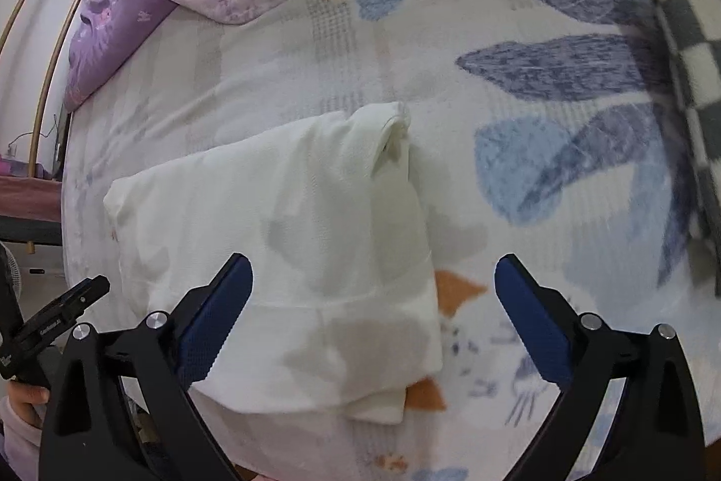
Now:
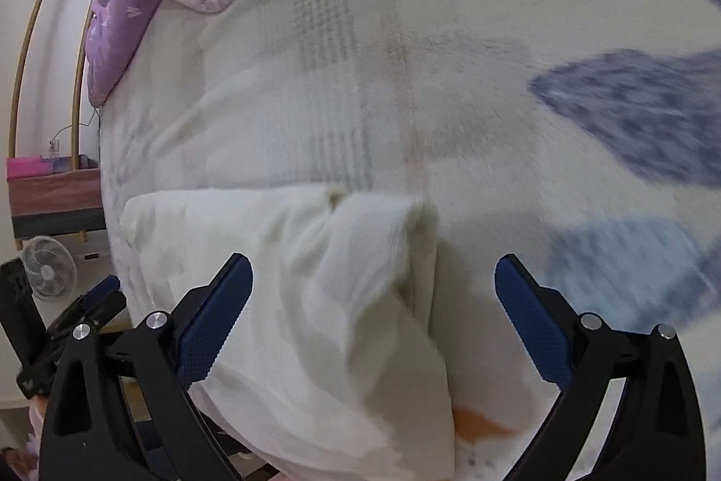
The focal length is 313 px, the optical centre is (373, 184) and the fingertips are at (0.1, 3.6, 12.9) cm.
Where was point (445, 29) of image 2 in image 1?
[410, 36]
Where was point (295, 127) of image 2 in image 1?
[307, 95]
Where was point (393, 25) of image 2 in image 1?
[381, 35]
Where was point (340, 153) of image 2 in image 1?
[342, 107]
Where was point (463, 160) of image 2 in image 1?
[421, 101]
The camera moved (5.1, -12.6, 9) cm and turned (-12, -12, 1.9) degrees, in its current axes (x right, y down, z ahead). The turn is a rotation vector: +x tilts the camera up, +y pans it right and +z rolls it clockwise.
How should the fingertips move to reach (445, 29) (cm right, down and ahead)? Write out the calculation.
In image 1: (410, 36)
Lens distortion: too large to triangulate
Depth ≈ 15.9 cm
Right of the camera ≈ 4.1 cm
Down from the camera ≈ -8.8 cm
From the fingertips = (right, down, depth) − fingertips = (4.1, -8.8, 15.9) − (0.1, 3.6, 12.9) = (4.0, -12.4, 3.0) cm
Would closing now pinch that exact spot? no
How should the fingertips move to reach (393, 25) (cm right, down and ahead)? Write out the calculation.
In image 1: (381, 35)
Lens distortion: too large to triangulate
Depth ≈ 17.8 cm
Right of the camera ≈ 1.3 cm
Down from the camera ≈ -9.9 cm
From the fingertips = (right, down, depth) − fingertips = (1.3, -9.9, 17.8) − (0.1, 3.6, 12.9) = (1.2, -13.5, 4.9) cm
Would closing now pinch that exact spot? no
